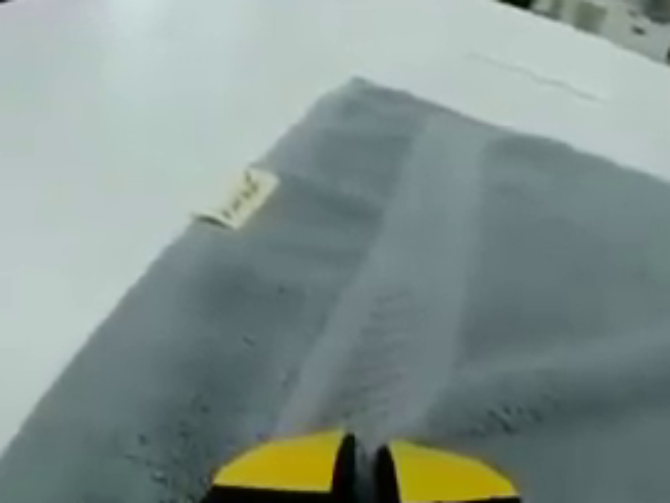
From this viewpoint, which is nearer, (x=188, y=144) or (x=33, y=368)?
(x=33, y=368)

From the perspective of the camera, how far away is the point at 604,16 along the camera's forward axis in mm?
2235

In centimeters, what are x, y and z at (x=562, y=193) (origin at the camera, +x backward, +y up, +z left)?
(-24.5, 2.8, -11.5)

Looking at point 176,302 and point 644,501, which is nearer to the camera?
point 644,501

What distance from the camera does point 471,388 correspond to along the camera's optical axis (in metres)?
0.14

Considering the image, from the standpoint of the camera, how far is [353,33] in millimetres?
461

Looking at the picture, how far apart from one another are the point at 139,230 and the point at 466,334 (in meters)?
0.12

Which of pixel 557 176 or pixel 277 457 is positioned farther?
pixel 557 176

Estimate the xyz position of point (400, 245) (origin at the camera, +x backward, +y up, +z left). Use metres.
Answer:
(-0.189, 0.002, -0.024)

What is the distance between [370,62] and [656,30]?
2.69 m

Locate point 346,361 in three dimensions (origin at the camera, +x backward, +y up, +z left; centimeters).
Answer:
(-14.1, -3.0, -0.3)

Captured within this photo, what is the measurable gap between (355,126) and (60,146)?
15.0 cm

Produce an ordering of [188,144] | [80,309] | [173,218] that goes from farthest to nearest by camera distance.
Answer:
1. [188,144]
2. [173,218]
3. [80,309]

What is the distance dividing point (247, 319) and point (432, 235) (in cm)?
8.1

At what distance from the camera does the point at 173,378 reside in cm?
13.0

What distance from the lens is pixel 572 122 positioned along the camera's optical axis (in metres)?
0.38

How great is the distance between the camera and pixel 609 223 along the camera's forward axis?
0.23 metres

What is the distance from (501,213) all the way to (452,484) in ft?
0.49

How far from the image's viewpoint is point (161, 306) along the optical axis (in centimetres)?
15.1

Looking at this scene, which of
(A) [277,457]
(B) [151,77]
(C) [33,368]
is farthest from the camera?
(B) [151,77]

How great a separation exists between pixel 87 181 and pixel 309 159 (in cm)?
9.9

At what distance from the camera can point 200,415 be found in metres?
0.12

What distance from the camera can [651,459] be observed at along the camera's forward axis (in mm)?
123
